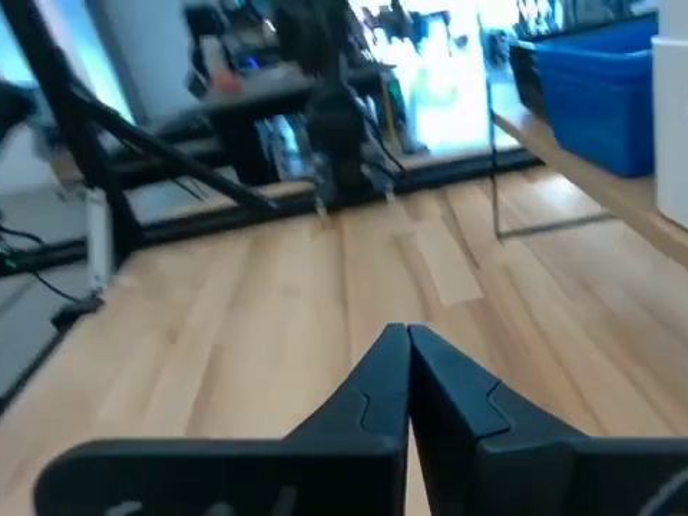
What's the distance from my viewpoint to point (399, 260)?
Approx. 21.6 in
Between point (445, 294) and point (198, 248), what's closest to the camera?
Point (445, 294)
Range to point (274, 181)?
Approx. 42.3 in
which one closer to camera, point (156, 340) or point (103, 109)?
Point (156, 340)
